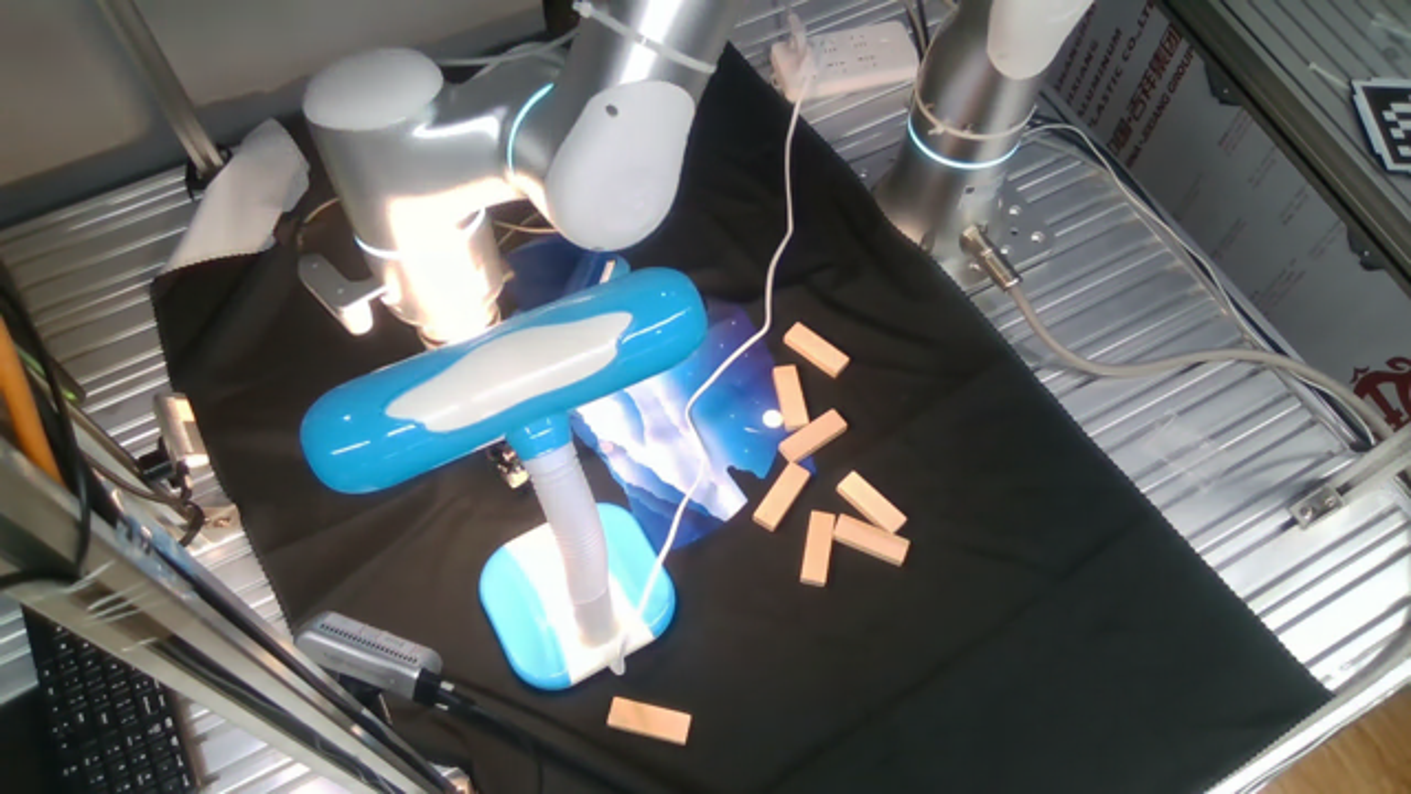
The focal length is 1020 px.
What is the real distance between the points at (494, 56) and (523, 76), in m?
0.04
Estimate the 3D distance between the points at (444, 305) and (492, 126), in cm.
15.6
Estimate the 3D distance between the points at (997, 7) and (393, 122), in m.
0.54
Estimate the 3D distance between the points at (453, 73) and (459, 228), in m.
0.11
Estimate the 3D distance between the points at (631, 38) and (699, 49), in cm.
4.5
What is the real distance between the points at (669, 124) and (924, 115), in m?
0.49
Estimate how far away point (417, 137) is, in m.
0.69
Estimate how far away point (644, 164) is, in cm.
67.1
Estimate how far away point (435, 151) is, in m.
0.70
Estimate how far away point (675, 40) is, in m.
0.64
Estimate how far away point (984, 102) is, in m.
1.00
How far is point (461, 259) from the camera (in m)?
0.77
